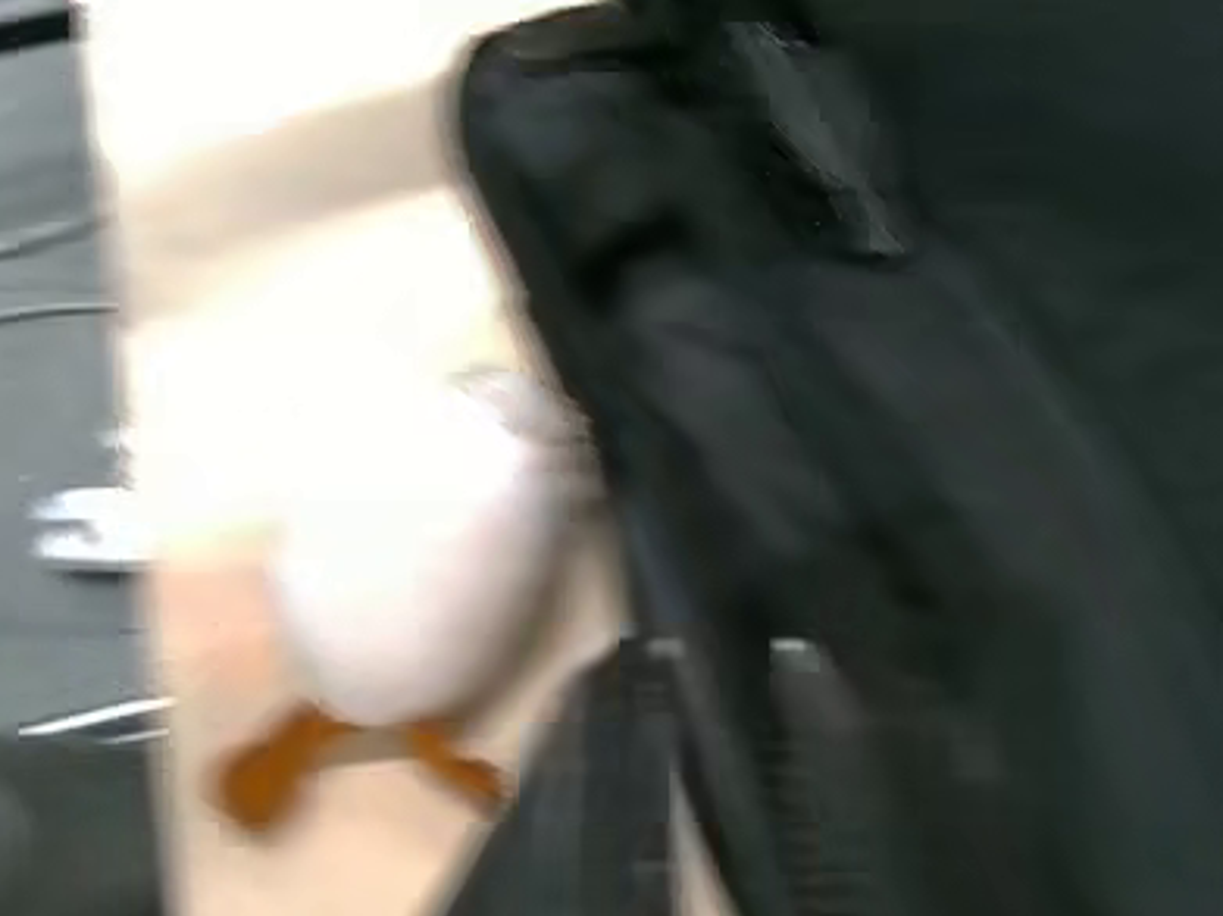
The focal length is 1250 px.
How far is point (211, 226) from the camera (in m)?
0.37
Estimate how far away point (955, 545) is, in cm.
24.0
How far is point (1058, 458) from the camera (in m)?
0.25
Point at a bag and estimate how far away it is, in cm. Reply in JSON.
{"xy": [1108, 432], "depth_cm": 25.9}
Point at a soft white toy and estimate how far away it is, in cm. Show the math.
Location: (426, 511)
Edges: (269, 575), (526, 633)
Size in the image = √((526 - 269)² + (633 - 575)²) = 263 px
Physical size ≈ 6.2 cm
Depth = focal length · physical size / size in the image = 1250 · 6.2 / 263 = 29.5 cm
